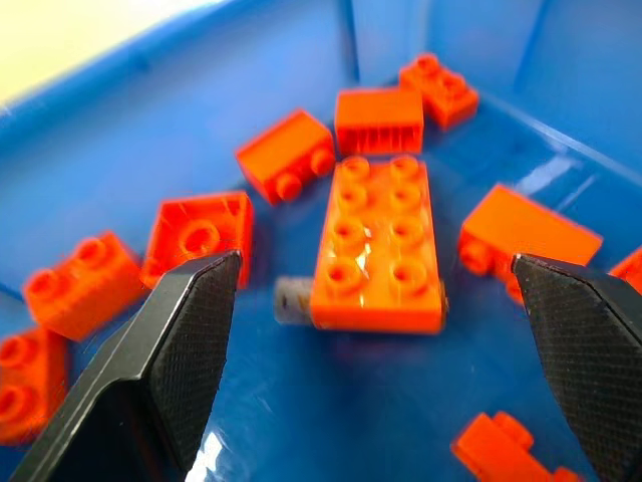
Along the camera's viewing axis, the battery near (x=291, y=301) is 11.6 cm out.
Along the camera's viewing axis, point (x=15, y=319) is 12.2 cm out.
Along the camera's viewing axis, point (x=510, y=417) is 9.2 cm out.
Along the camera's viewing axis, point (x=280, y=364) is 11.5 cm out.
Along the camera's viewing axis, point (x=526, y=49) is 13.3 cm out.
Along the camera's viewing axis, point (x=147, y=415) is 6.0 cm out.
